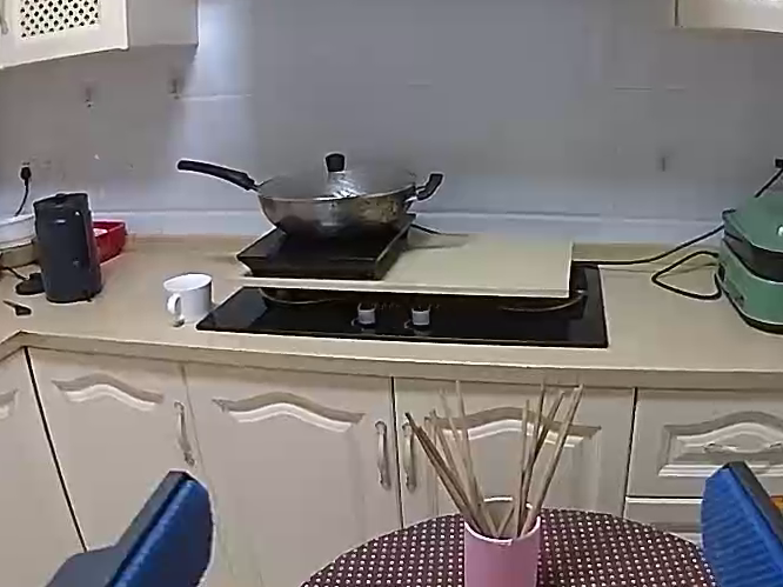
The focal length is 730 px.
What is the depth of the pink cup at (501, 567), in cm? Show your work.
Actual size ~ 7.7 cm
Edge pixels: (464, 567), (539, 567)
Apparent size = 539 - 464 = 75 px
Distance from the camera = focal length * actual size / apparent size = 730 * 7.7 / 75 = 74.9 cm
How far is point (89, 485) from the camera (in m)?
1.390
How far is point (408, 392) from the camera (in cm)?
119.0
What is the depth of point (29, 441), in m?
1.302
